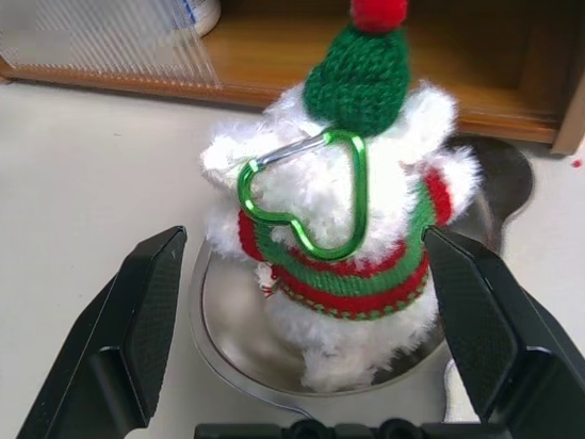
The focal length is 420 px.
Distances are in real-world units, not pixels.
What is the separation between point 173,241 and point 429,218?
9.2 cm

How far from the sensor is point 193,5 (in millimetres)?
319

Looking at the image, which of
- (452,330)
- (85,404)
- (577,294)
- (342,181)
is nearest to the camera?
(85,404)

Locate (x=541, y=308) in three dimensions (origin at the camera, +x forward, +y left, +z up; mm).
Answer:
(77, -44, -16)

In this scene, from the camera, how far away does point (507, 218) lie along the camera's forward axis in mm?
187

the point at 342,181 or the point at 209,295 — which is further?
the point at 209,295

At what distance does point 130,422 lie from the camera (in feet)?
0.243

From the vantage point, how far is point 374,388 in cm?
16.1

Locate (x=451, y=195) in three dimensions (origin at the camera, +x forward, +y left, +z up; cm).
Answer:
(15.2, -5.6, 0.9)

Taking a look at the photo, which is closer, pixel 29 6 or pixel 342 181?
pixel 342 181

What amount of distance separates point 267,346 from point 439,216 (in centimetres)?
9.4

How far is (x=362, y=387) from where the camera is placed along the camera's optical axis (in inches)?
6.48

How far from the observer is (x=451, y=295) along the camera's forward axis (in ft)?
0.314

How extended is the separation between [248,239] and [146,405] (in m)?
0.085

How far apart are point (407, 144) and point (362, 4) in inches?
1.75

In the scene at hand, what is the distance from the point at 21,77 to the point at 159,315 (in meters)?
0.434

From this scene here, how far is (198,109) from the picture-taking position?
0.332 m

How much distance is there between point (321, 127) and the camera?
0.131 m

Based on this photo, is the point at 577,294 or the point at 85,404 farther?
the point at 577,294

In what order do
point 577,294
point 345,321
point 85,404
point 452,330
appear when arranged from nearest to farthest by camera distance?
point 85,404, point 452,330, point 345,321, point 577,294

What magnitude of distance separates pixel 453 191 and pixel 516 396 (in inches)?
3.59

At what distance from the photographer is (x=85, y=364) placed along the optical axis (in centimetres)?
6.4

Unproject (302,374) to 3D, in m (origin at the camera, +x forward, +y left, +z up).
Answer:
(0.179, -0.004, -0.066)
